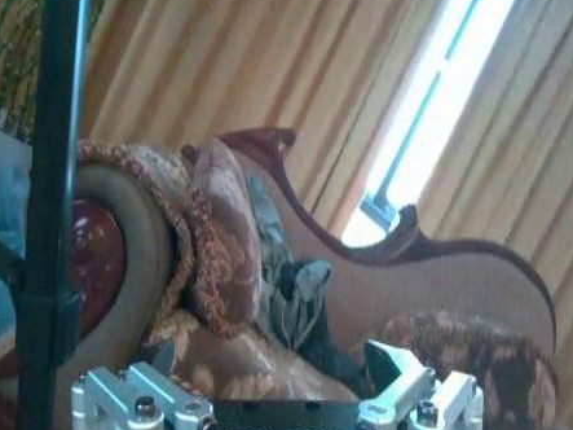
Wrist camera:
(1) Depth to the spot at (353, 55), please.
Solution: Approx. 227 cm.
(2) Guess how far the spot at (432, 51) is from the lens.
Solution: Approx. 236 cm.
(3) Estimate the distance between the camera and the spot at (193, 150).
Solution: Approx. 163 cm.
(4) how far the spot at (432, 51) from the spot at (333, 358)
Solution: Approx. 152 cm.
(5) between the spot at (318, 373) and the spot at (140, 130) which is further from camera
Solution: The spot at (140, 130).
(6) In terms of distance from the camera, does the spot at (333, 358) exceed the spot at (314, 65)? (Y/N)
Solution: N.
